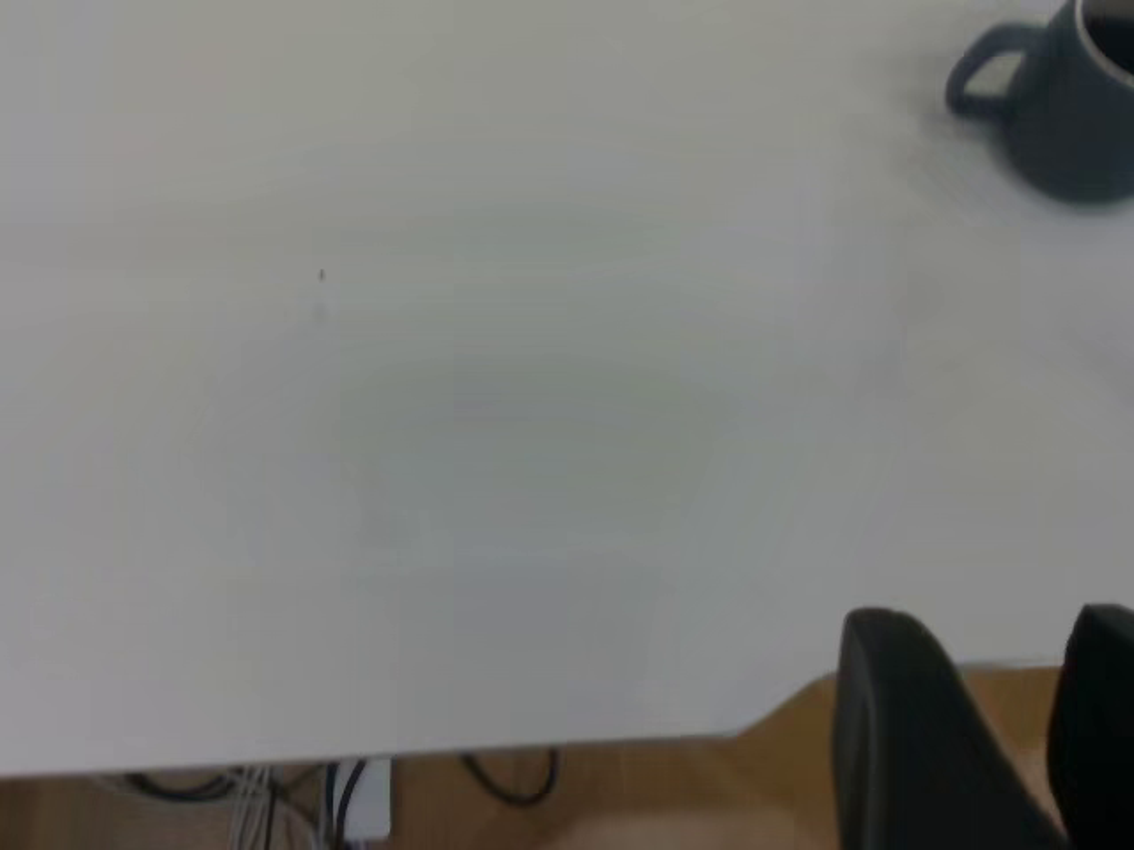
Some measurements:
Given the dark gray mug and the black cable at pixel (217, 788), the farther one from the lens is the black cable.
